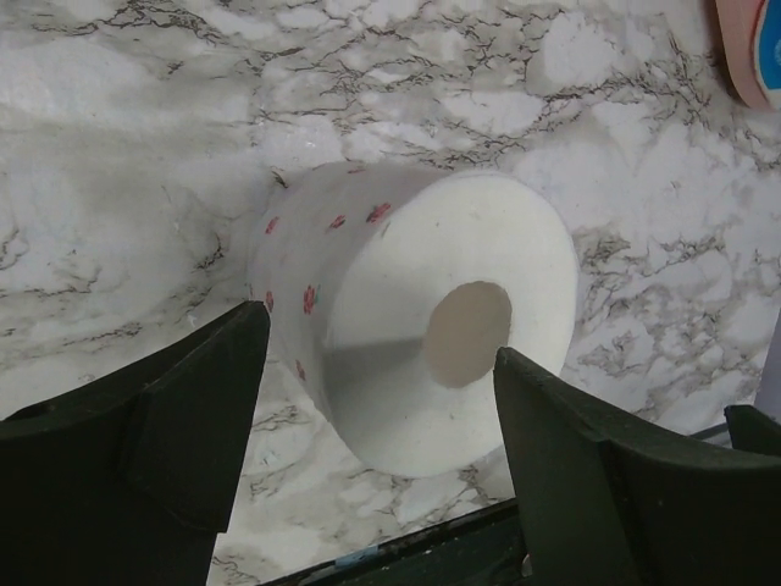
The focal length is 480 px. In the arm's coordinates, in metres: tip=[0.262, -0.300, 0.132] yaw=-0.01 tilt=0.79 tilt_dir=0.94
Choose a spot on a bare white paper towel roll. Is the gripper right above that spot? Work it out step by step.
Bare white paper towel roll: at (394, 274)
Where the gripper would land: (370, 357)
Gap right in the picture ≈ 0.009 m
Gap up in the picture ≈ 0.025 m
Picture right, in the arm's axes = (cos(yaw), sin(yaw)) = (cos(-0.01), sin(-0.01)) = (1.000, -0.010)
Picture up, in the arm's axes = (-sin(yaw), cos(yaw)) = (0.010, 1.000)
Move = gap right × picture right + gap up × picture up = 0.009 × (1.000, -0.010) + 0.025 × (0.010, 1.000) = (0.009, 0.025) m
Goal = tip + move = (0.262, -0.300) + (0.009, 0.025) = (0.271, -0.275) m
Length of the move = √(0.009² + 0.025²) = 0.027 m
Lined up (within 0.02 m)? 0.027 ≥ 0.02, so no
